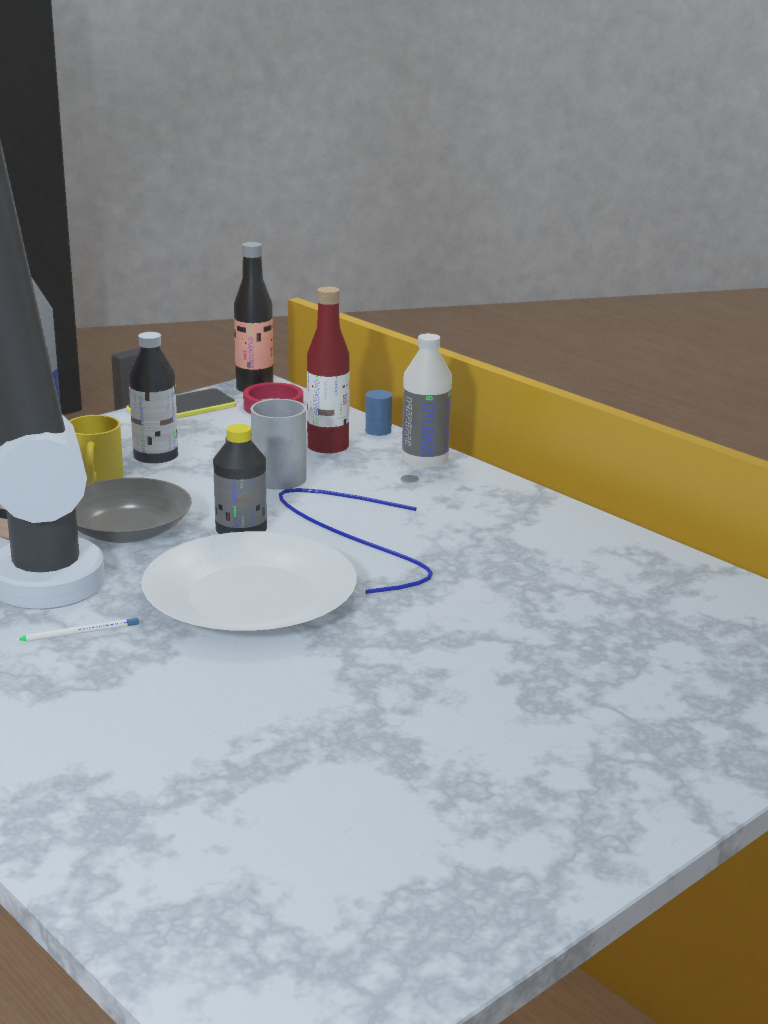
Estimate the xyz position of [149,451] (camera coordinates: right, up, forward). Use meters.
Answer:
(-0.325, 0.084, 1.953)

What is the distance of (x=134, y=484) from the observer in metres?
1.823

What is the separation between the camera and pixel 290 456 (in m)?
1.872

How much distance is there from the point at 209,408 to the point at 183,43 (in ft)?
10.290

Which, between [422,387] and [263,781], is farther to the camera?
[422,387]

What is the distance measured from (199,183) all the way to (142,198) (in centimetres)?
21.2

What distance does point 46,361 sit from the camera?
1506 mm

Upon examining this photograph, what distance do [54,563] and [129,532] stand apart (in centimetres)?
12.6

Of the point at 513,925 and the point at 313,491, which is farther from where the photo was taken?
the point at 313,491

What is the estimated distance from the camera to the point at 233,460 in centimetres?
171.2

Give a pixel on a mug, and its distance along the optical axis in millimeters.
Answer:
[100, 446], 1861 millimeters

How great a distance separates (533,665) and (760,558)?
0.420m

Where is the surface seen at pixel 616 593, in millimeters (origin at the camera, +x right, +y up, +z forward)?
(270, -95, 1637)

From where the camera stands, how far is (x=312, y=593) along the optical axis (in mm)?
1612

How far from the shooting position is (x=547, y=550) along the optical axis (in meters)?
1.736

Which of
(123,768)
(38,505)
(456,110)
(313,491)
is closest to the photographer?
(123,768)

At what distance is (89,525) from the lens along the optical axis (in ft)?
5.784

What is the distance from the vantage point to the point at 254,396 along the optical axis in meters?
2.187
